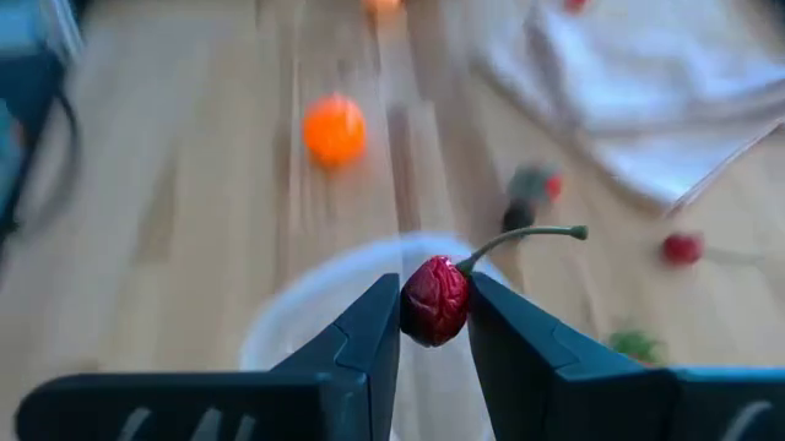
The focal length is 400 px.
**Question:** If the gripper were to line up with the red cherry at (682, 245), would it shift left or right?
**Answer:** right

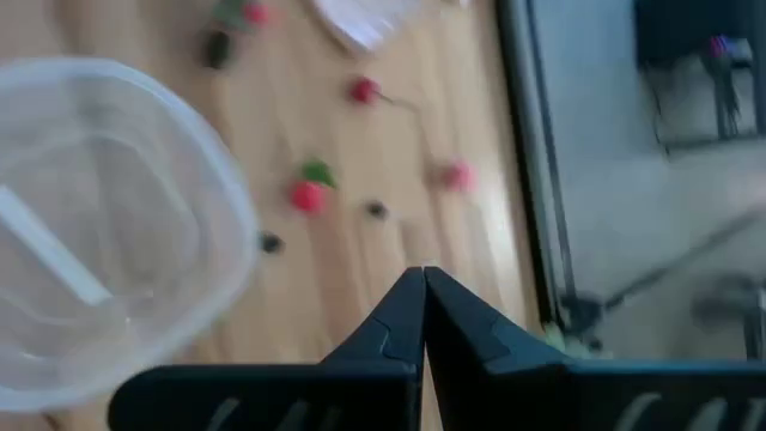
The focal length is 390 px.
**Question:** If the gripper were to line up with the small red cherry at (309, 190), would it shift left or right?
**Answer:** left

